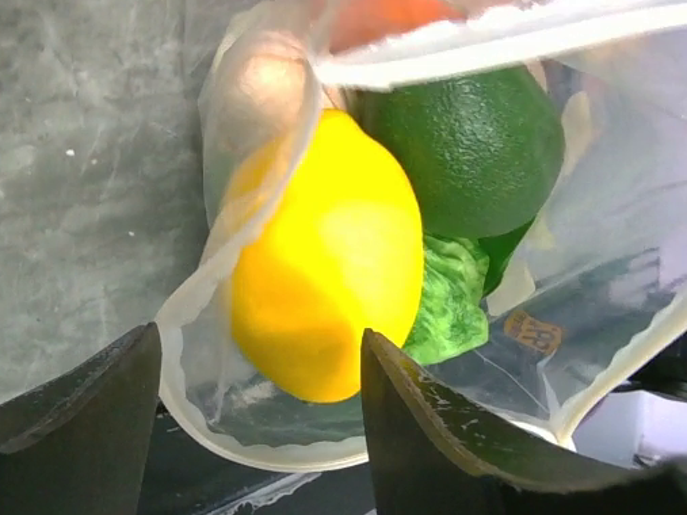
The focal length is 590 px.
### Can you tell how far the spot at pixel (297, 100) is from the camera (cm)? Round it.
18 centimetres.

### Point to the yellow lemon, then give the depth in cm.
(328, 267), 16 centimetres

